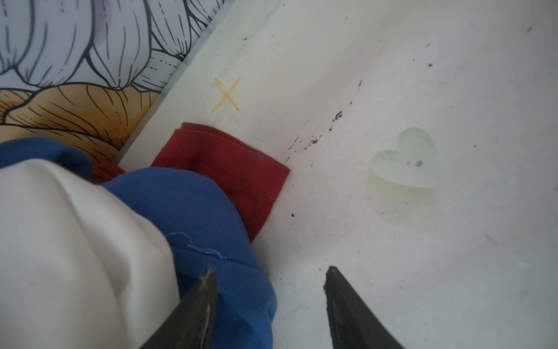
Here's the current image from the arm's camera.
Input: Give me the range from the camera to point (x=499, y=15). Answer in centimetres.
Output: About 10.0 centimetres from the camera.
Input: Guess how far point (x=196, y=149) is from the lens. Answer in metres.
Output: The camera is 0.168 metres from point (x=196, y=149).
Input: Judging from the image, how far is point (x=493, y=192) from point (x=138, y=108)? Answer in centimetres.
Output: Straight line: 30.6 centimetres.
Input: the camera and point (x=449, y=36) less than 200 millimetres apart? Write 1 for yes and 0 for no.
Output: 1
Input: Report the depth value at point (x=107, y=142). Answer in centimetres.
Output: Maybe 23.5 centimetres.
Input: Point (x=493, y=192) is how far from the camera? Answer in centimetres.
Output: 10.1 centimetres, roughly.
